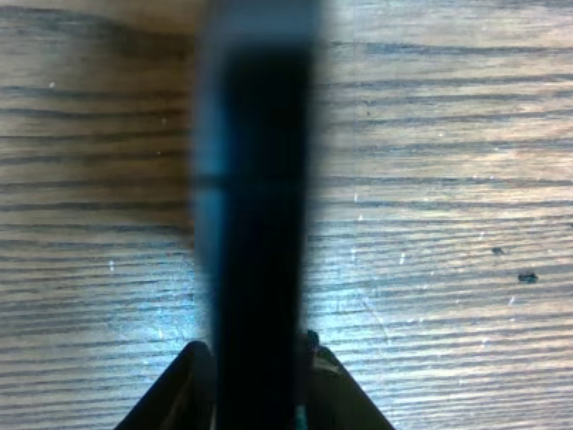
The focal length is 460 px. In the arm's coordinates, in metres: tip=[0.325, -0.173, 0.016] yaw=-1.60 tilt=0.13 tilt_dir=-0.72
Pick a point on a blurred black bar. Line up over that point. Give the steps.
Blurred black bar: at (256, 190)
Going straight down, the gripper lands at: (253, 314)
Error right in the picture ≈ 0.001 m
Error up in the picture ≈ 0.032 m
Picture right, in the arm's axes = (cos(yaw), sin(yaw)) = (cos(-1.60), sin(-1.60)) = (-0.029, -1.000)
Picture up, in the arm's axes = (-sin(yaw), cos(yaw)) = (1.000, -0.029)
Move = error right × picture right + error up × picture up = 0.001 × (-0.029, -1.000) + 0.032 × (1.000, -0.029) = (0.032, -0.002) m
Goal = tip + move = (0.325, -0.173) + (0.032, -0.002) = (0.357, -0.175) m
Distance to move = √(0.032² + (-0.002)²) = 0.032 m
Already lined up (within 0.02 m)? 0.032 ≥ 0.02, so no
